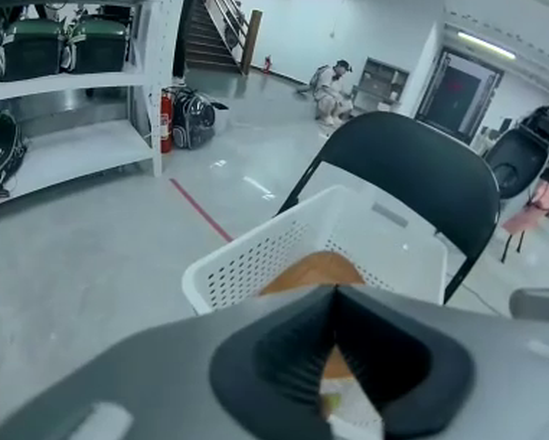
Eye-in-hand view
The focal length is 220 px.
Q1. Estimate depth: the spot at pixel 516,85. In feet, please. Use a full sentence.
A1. The distance between the camera and the spot at pixel 516,85 comes out to 8.1 feet.

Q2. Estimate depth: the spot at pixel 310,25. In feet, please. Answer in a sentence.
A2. Along the camera's viewing axis, the spot at pixel 310,25 is 11.3 feet out.

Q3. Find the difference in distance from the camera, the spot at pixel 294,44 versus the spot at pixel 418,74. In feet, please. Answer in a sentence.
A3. Measured from the camera, the spot at pixel 294,44 sits behind the spot at pixel 418,74 by 3.4 feet.

